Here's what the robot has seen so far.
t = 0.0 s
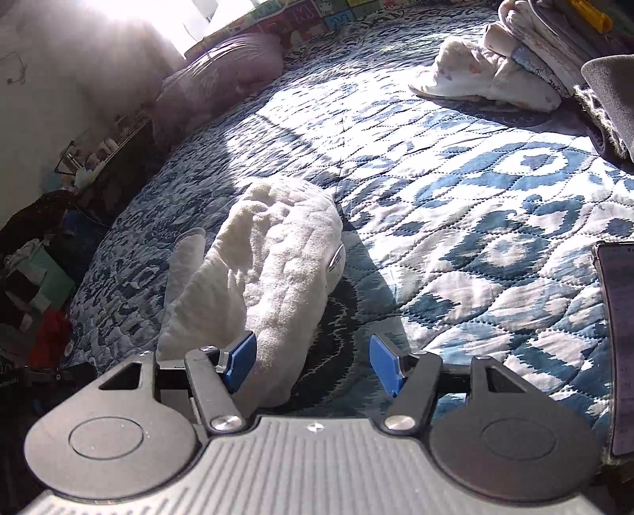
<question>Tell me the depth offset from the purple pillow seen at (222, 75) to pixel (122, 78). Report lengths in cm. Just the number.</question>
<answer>44.1</answer>
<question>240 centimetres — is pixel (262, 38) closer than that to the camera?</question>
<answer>Yes</answer>
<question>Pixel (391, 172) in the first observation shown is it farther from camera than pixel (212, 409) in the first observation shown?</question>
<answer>Yes</answer>
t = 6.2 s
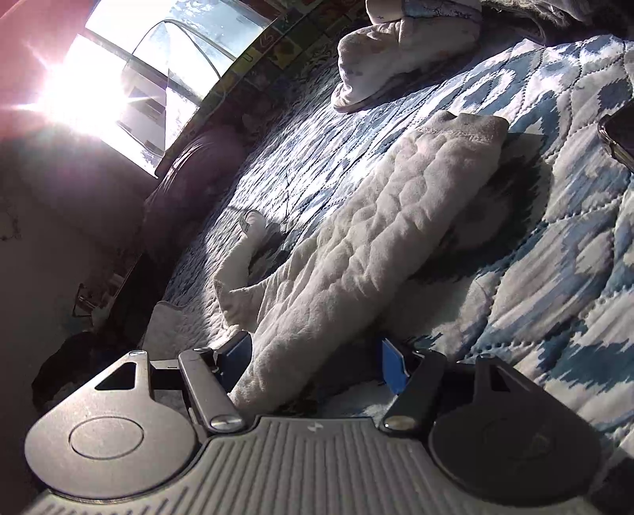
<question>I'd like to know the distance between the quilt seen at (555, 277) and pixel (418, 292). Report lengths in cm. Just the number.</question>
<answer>7.0</answer>
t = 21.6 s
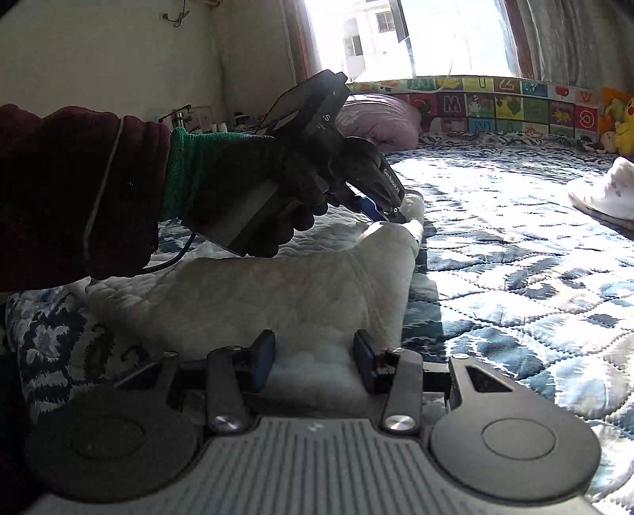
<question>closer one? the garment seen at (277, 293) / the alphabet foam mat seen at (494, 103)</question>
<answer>garment</answer>
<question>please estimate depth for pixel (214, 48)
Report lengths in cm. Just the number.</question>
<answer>188.8</answer>
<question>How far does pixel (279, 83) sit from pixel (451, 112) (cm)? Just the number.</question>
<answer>121.6</answer>
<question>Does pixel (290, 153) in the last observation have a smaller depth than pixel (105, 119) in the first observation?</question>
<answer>Yes</answer>
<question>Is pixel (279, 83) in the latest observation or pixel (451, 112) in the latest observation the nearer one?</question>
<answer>pixel (451, 112) in the latest observation</answer>
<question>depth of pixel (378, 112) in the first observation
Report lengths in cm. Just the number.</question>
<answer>45.2</answer>
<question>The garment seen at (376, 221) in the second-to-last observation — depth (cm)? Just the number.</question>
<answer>16.6</answer>
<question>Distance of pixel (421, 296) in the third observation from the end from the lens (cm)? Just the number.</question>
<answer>22.0</answer>
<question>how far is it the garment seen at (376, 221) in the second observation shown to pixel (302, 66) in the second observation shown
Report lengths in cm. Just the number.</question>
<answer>170.1</answer>
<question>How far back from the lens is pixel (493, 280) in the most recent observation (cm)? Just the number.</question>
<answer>20.1</answer>
